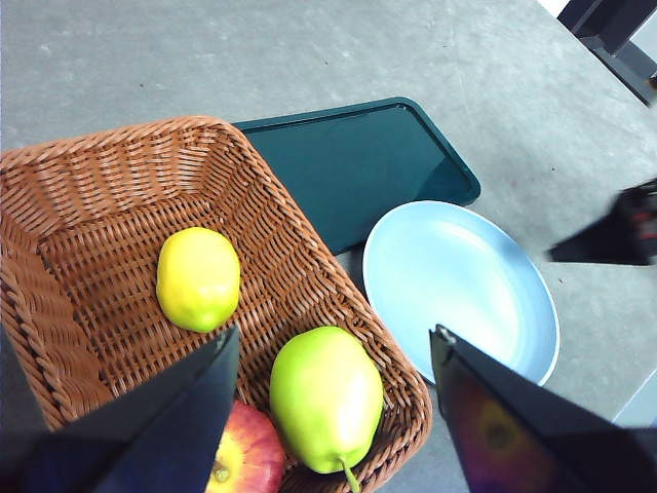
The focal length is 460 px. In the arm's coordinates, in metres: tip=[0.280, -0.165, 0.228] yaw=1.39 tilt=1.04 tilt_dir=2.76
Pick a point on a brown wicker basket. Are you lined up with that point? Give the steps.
Brown wicker basket: pixel (92, 204)
Spot straight below the gripper: (228, 488)
Gap right in the picture ~ -0.127 m
Gap up in the picture ~ 0.178 m
Picture right, in the arm's axes = (cos(yaw), sin(yaw)) = (cos(1.39), sin(1.39)) = (0.180, 0.984)
Picture up, in the arm's axes = (-sin(yaw), cos(yaw)) = (-0.984, 0.180)
Move = gap right * picture right + gap up * picture up = -0.127 * (0.180, 0.984) + 0.178 * (-0.984, 0.180) = (-0.198, -0.093) m
Target = tip + move = (0.280, -0.165) + (-0.198, -0.093) = (0.082, -0.258) m
Length of the move = sqrt((-0.198)**2 + (-0.093)**2) = 0.219 m
Lined up (within 0.02 m)? 0.219 >= 0.02, so no
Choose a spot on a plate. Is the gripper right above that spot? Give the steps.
Plate: pixel (438, 264)
Spot straight below the gripper: (228, 488)
Gap right in the picture ~ 0.180 m
Gap up in the picture ~ 0.207 m
Picture right, in the arm's axes = (cos(yaw), sin(yaw)) = (cos(1.39), sin(1.39)) = (0.180, 0.984)
Picture up, in the arm's axes = (-sin(yaw), cos(yaw)) = (-0.984, 0.180)
Move = gap right * picture right + gap up * picture up = 0.180 * (0.180, 0.984) + 0.207 * (-0.984, 0.180) = (-0.171, 0.214) m
Target = tip + move = (0.280, -0.165) + (-0.171, 0.214) = (0.109, 0.049) m
Length of the move = sqrt((-0.171)**2 + 0.214**2) = 0.274 m
Lined up (within 0.02 m)? 0.274 >= 0.02, so no
